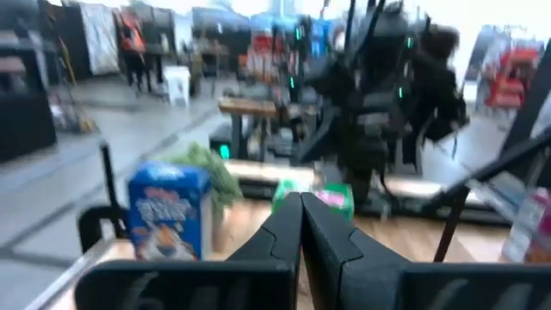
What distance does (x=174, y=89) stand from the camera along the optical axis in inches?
193.77

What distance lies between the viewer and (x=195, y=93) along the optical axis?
5.146 metres

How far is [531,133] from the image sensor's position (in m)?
2.767

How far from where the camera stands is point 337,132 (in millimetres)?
360

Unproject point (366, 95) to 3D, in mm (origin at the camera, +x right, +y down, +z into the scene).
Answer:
(122, -86, 383)

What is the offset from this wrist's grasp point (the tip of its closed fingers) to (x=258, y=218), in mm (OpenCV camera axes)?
(-45, 94, 406)

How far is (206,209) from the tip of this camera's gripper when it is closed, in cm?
19.8

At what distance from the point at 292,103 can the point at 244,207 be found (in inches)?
44.45

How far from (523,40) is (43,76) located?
6.276 metres

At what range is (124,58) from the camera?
15.750 ft

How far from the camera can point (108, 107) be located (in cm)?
445.0

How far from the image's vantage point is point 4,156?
2.393 meters

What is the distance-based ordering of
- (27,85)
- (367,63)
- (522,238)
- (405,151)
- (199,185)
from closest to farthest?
(199,185) → (367,63) → (522,238) → (405,151) → (27,85)

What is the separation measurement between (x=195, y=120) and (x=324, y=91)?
411.1 cm

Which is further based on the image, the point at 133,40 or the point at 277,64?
the point at 133,40

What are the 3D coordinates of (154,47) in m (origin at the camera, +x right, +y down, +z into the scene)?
(-2.128, -1.896, 4.796)

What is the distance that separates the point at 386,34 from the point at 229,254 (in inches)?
14.63

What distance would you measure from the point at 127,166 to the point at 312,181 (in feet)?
7.941

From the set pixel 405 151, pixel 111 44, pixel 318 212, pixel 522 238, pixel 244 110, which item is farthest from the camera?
pixel 111 44

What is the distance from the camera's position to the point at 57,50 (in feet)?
11.153

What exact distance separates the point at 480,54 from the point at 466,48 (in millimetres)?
235

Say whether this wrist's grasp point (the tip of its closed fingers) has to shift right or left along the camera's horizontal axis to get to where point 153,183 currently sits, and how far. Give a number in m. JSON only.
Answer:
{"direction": "left", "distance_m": 0.126}

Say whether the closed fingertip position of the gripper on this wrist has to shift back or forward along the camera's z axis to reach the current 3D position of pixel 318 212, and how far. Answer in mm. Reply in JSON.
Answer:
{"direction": "back", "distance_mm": 24}

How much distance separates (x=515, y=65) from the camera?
156.26 inches

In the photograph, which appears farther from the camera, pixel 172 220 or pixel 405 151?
pixel 405 151

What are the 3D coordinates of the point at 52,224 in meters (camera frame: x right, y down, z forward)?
(-1.406, 0.420, 1.727)

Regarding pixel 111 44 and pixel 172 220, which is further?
pixel 111 44
